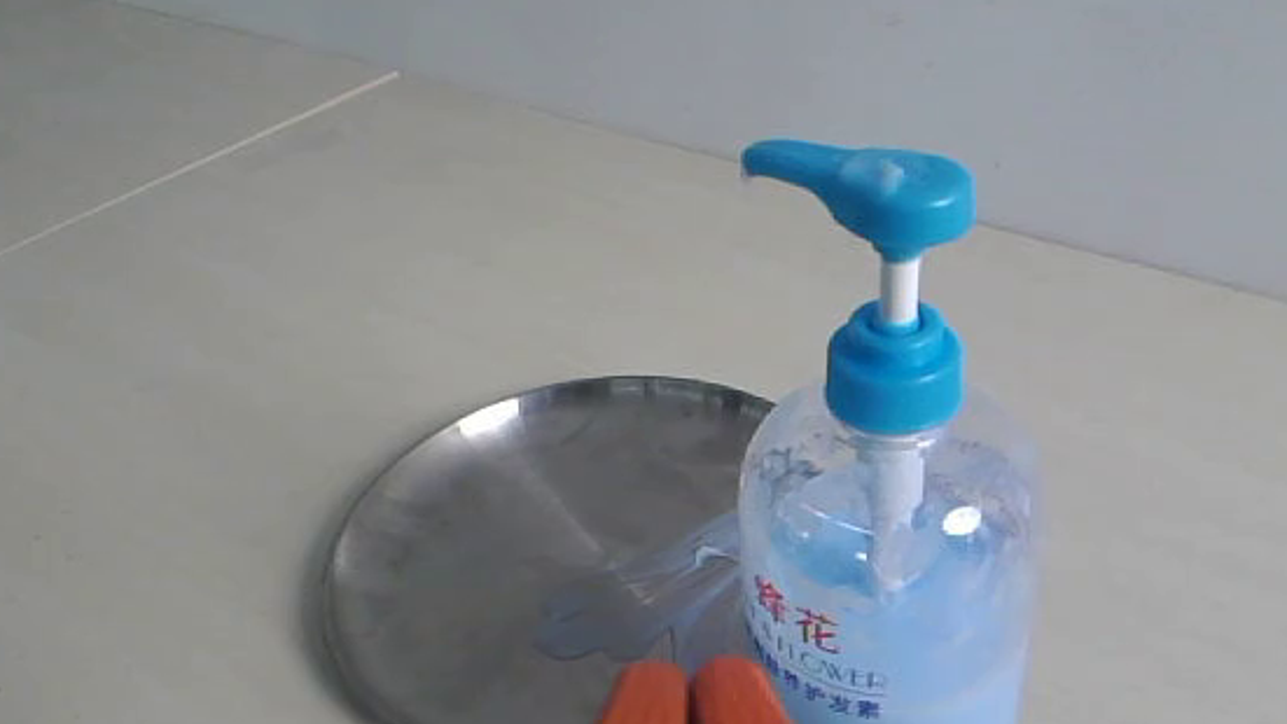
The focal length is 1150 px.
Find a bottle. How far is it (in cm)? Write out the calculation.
Location: (888, 482)
Edge pixels: (741, 518), (1033, 518)
Size in pixels = 1033 - 741 = 292 px
Actual size ≈ 8.0 cm
Distance = focal length * actual size / size in pixels = 1150 * 8.0 / 292 = 31.5 cm
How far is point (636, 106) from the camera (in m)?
0.903
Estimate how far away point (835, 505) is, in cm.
31.0
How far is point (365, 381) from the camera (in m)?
0.688
